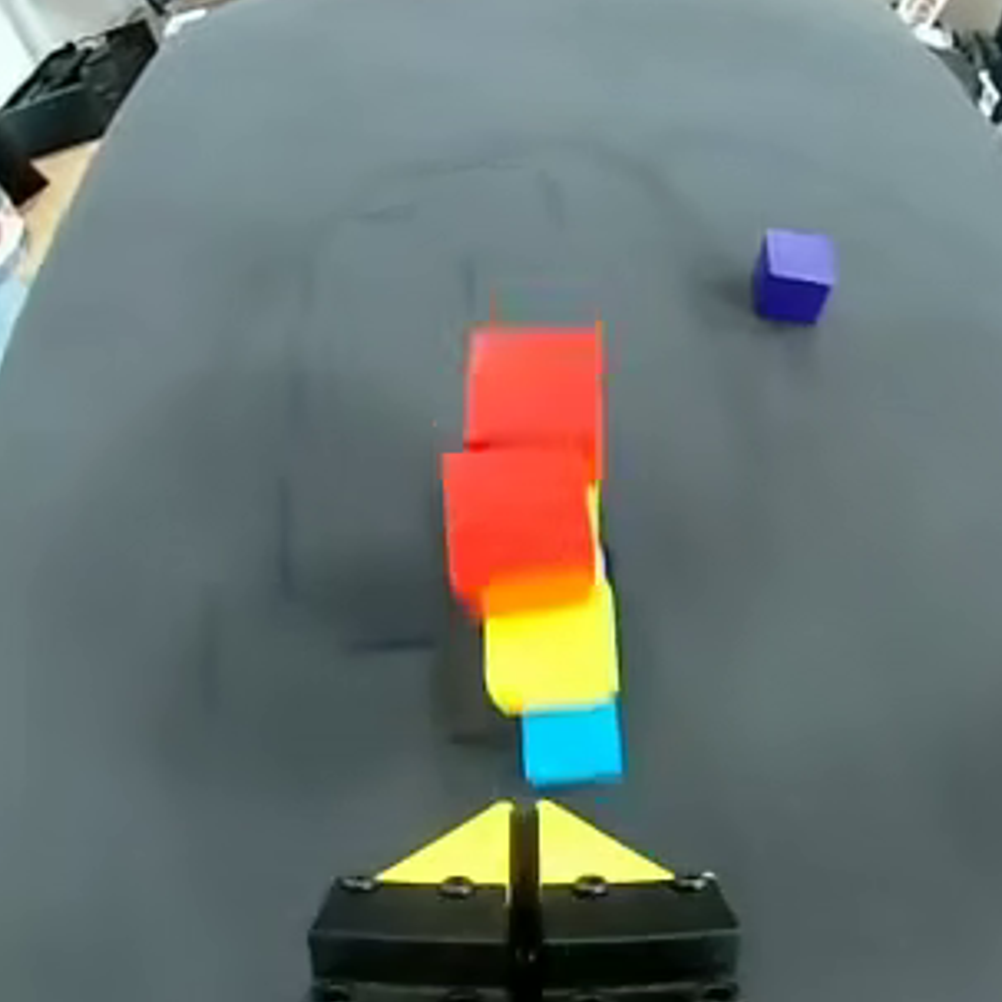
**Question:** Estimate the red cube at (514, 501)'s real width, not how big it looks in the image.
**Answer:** 3.1 centimetres

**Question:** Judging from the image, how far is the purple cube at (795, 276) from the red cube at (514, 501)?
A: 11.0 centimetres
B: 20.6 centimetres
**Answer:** B: 20.6 centimetres

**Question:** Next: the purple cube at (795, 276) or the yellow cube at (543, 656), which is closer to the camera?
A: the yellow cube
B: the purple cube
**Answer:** A: the yellow cube

